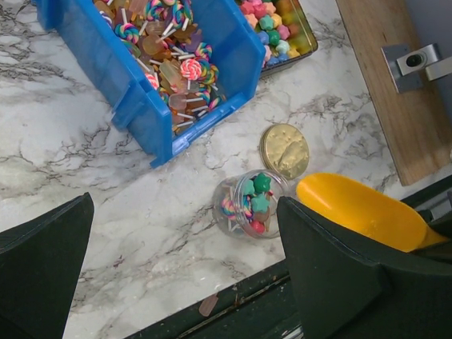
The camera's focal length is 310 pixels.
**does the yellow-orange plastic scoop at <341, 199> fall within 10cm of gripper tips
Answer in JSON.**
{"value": false}

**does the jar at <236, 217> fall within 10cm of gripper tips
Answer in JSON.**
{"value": false}

